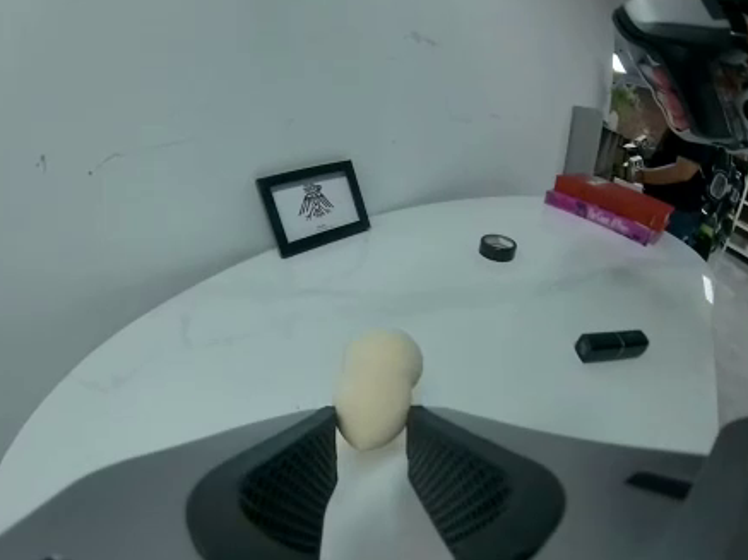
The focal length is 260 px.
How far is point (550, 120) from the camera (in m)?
0.71
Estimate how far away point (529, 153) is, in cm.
70.8
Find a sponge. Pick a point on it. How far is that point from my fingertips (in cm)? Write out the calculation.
Where the fingertips would meet: at (381, 403), depth ≈ 11.0 cm
Sponge: at (375, 387), depth ≈ 11.3 cm
Forward = object depth - fingertip depth = 11.3 - 11.0 = 0.3 cm
Right of the fingertips ≈ -0.3 cm
Down from the fingertips ≈ -0.6 cm
Total distance = sqrt(forward^2 + right^2 + down^2) = sqrt(0.3^2 + (-0.3)^2 + (-0.6)^2) = 0.7 cm
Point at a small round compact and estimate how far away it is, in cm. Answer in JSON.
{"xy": [498, 247], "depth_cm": 31.3}
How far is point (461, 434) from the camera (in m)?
0.08
